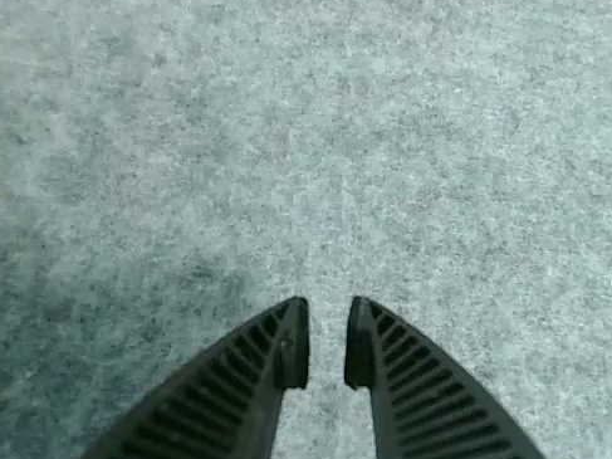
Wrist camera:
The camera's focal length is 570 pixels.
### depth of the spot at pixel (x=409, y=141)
Looks like 19 cm.

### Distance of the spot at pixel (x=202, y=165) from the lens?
It's 18 cm away.

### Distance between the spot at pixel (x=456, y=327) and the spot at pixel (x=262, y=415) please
Best guess: 9 cm.

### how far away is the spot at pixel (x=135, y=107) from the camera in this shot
Around 18 cm.

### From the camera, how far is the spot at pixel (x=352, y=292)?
Depth: 17 cm.

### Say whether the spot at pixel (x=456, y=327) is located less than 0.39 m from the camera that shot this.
yes

